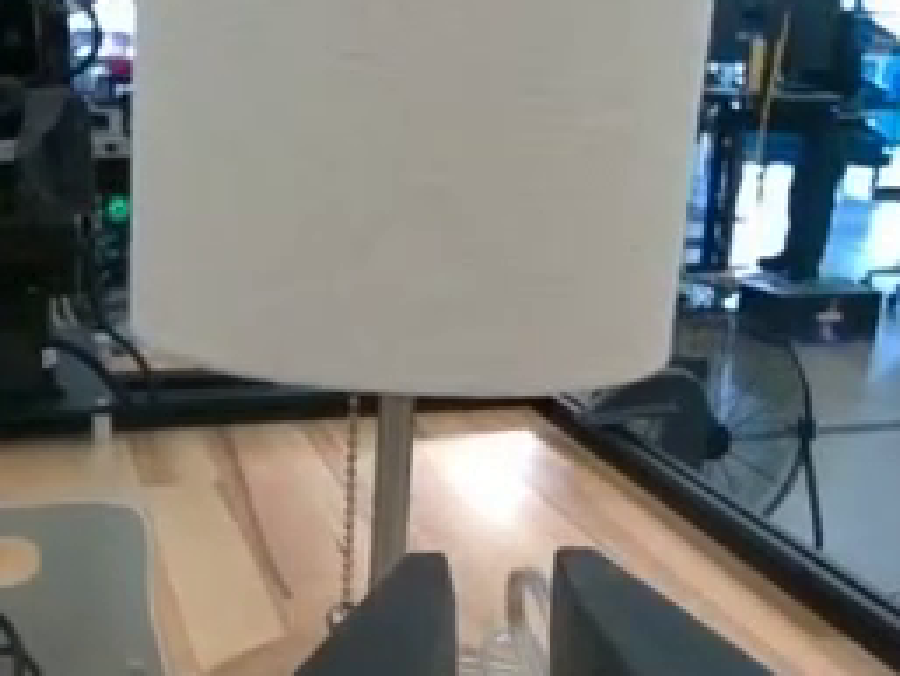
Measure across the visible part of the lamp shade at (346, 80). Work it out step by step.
Real size ≈ 14.2 cm
Opposite edges: (138, 80), (698, 80)
Size in pixels = 698 - 138 = 560 px
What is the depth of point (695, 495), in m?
0.646
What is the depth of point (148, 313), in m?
0.311
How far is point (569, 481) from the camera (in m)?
0.702
